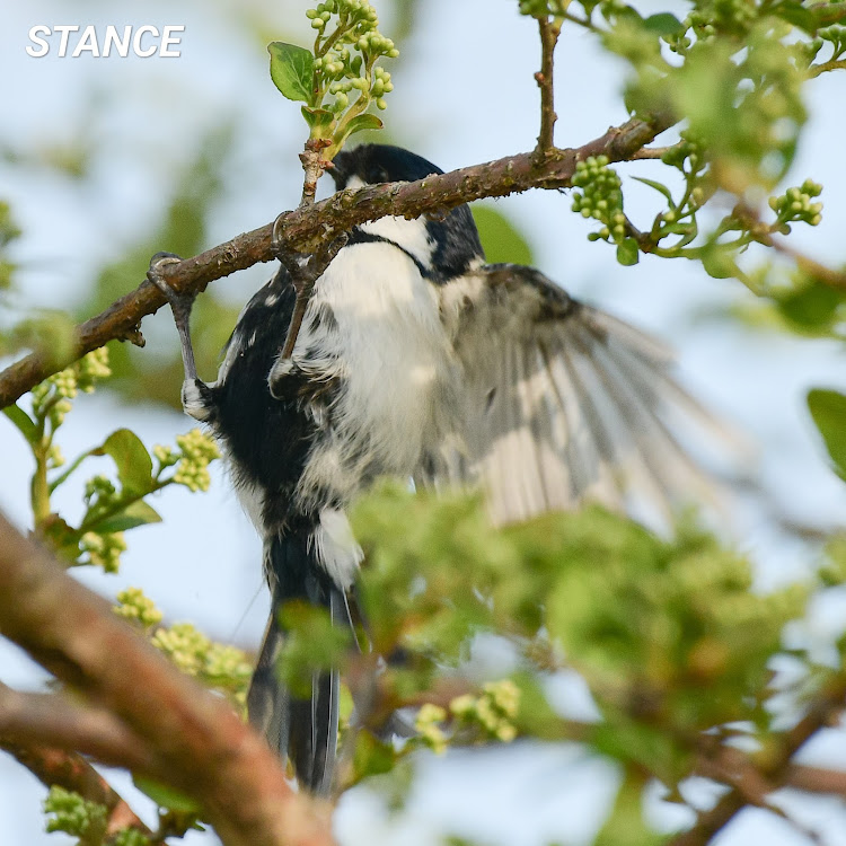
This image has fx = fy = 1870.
[INFO] range the spot at (408,613) to the black and white bird at (421,411): 159 mm
[INFO] the spot at (410,203) z-depth: 288 mm
[INFO] which farther the spot at (408,613) vs the black and white bird at (421,411): the black and white bird at (421,411)
